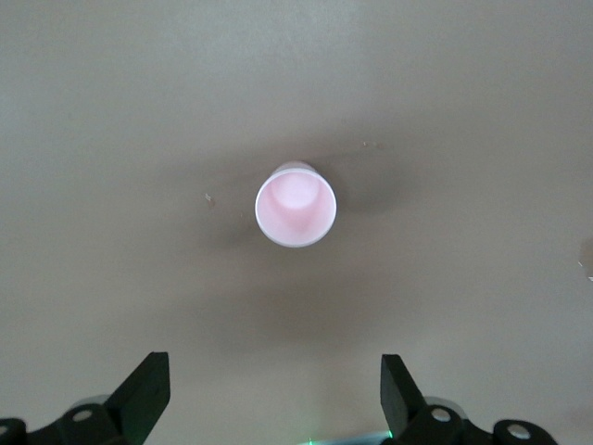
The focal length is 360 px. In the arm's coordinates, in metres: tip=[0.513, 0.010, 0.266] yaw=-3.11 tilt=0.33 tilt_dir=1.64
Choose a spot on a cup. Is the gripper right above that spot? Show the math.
Cup: pixel (294, 206)
Where the gripper would land: (285, 187)
Offset right in the image ≈ 0.009 m
Offset up in the image ≈ -0.023 m
Image right, in the arm's axes = (cos(yaw), sin(yaw)) = (cos(-3.11), sin(-3.11)) = (-1.000, -0.032)
Image up, in the arm's axes = (-sin(yaw), cos(yaw)) = (0.032, -1.000)
Move = offset right · image right + offset up · image up = 0.009 · (-1.000, -0.032) + (-0.023) · (0.032, -1.000) = (-0.010, 0.023) m
New position = tip + move = (0.513, 0.010) + (-0.010, 0.023) = (0.503, 0.033) m
Length of the move = √((-0.010)² + 0.023²) = 0.025 m
Lined up (within 0.02 m)? 0.025 ≥ 0.02, so no
